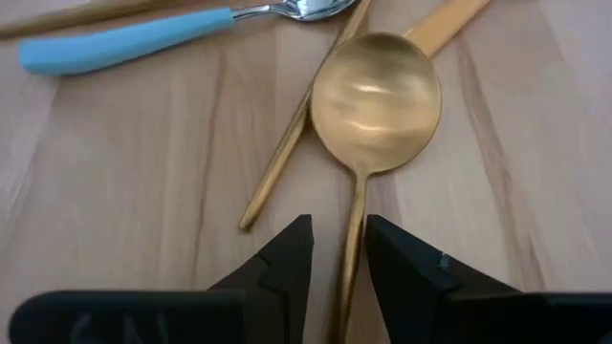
### Would a rightward sideways sweep of the gripper, in the camera's view, be the direction that could clip the blue-handled spoon at (125, 40)?
A) yes
B) no
B

### If the image is covered over from the top downward, is the gold spoon at (376, 100) hidden before the blue-handled spoon at (125, 40)?
A) yes
B) no
B

### If a tag for the gripper must sit beside it facing away from the blue-handled spoon at (125, 40), should it go on the gripper's right or left side?
A) right
B) left
A

